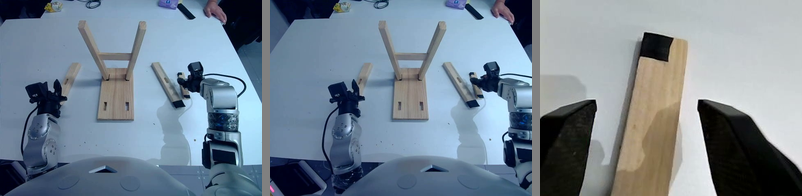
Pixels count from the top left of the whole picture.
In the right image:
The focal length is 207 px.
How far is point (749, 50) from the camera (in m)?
0.131
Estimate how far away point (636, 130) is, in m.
0.105
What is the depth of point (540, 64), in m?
0.119
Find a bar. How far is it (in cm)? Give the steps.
Location: (648, 136)
Endpoints: (622, 138), (674, 148)
Size in the image = √((674 − 622)² + (148 − 138)²) = 53 px
Actual size ≈ 2.7 cm
Depth = focal length × actual size ÷ size in the image = 207 × 2.7 ÷ 53 = 10.5 cm
